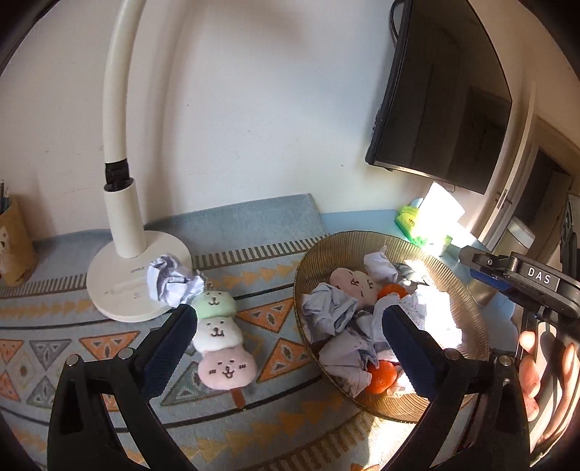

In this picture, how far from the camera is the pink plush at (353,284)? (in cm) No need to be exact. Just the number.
23
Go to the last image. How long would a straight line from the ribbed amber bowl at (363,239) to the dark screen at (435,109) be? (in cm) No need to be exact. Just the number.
30
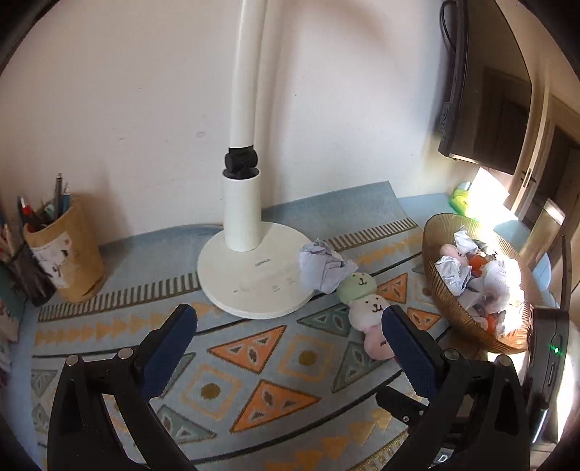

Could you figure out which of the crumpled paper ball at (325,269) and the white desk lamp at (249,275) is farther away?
white desk lamp
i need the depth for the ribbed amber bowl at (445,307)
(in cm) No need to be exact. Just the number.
20
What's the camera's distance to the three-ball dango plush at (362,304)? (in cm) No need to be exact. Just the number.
22
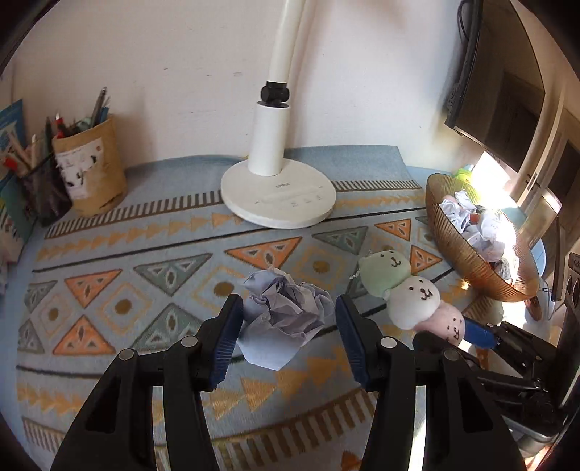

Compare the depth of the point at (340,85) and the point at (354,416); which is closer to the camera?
point at (354,416)
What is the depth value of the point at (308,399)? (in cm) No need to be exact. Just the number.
14
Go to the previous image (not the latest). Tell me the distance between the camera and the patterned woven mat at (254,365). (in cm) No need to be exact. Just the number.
19
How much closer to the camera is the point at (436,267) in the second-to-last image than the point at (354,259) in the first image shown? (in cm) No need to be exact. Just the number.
8
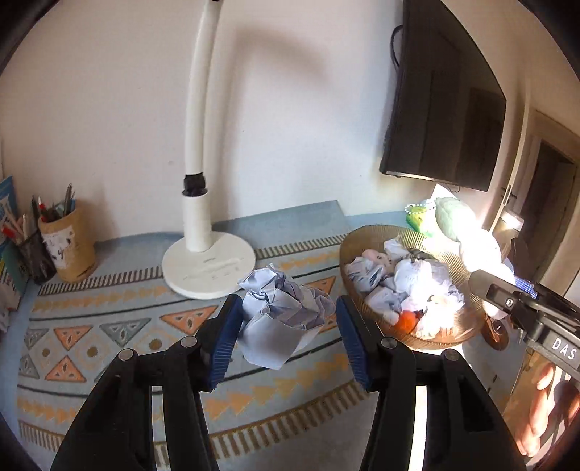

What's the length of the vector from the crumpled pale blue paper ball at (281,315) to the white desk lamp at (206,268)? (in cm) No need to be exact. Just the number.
25
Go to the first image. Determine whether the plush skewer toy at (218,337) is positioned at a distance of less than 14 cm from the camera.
no
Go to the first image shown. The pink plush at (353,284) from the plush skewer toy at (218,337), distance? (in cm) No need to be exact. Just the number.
15
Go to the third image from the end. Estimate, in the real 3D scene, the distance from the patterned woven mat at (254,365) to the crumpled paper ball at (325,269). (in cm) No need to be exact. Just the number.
12
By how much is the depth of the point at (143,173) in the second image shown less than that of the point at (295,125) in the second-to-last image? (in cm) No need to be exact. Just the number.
10
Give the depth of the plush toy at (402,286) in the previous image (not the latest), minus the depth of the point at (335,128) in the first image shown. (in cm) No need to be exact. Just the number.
-21
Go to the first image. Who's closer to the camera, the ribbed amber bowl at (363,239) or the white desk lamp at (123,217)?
white desk lamp
